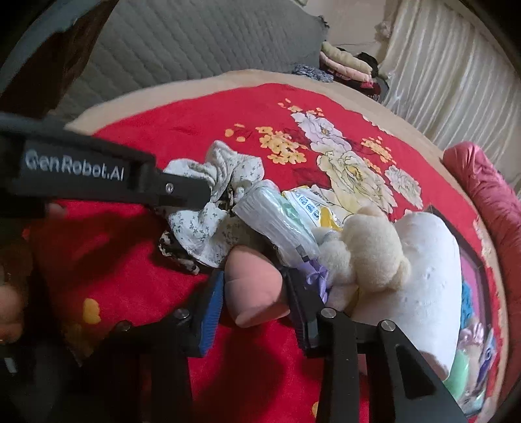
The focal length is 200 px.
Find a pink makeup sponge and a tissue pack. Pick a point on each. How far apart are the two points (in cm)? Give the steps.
Pink makeup sponge: at (254, 289), depth ≈ 10.3 cm
Tissue pack: at (277, 221), depth ≈ 10.6 cm
Difference in the image plane ≈ 3.8 cm
Depth difference = 10.6 - 10.3 = 0.3 cm
Total distance = √(difference in the image plane² + depth difference²) = √(3.8² + 0.3²) = 3.8 cm
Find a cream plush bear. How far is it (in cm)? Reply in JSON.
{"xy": [368, 254], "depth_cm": 10.8}
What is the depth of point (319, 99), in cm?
50.1
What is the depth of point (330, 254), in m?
0.12
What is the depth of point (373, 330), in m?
0.07
